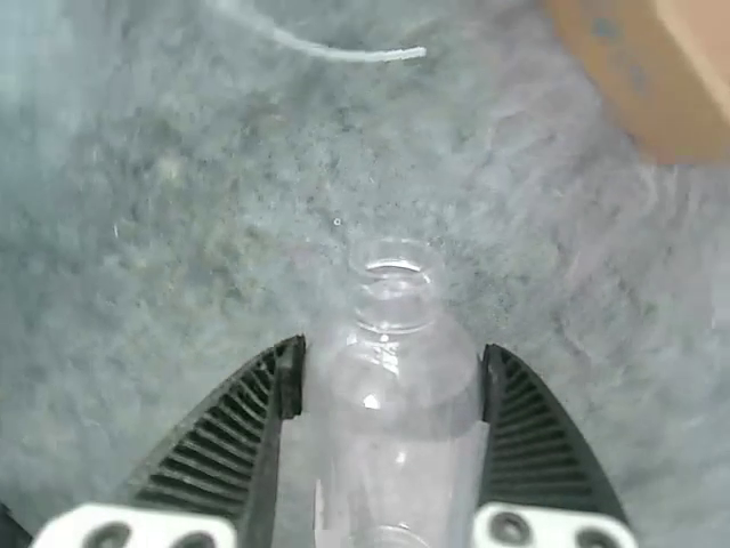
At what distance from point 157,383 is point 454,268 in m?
0.131

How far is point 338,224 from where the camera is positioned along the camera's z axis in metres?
0.211

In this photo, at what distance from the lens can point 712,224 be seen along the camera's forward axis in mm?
230

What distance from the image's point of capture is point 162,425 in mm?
214

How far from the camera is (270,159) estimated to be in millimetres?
205

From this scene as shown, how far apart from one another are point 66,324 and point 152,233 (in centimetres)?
4.9

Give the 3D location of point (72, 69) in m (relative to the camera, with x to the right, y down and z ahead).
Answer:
(-0.113, -0.077, 0.192)

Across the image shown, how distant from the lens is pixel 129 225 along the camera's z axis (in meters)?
0.202

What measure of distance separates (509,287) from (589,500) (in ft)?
0.481

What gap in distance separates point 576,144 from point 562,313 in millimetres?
73

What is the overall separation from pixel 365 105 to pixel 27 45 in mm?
127

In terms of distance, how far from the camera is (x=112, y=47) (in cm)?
19.2

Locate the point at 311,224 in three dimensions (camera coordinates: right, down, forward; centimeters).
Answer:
(-2.6, -2.1, 21.0)

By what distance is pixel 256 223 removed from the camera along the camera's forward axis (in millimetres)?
207

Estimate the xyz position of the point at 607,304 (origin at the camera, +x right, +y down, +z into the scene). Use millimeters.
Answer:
(103, 13, 229)

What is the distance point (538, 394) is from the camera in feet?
0.362

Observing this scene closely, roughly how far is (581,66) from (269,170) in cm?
13.5

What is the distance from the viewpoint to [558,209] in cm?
22.1
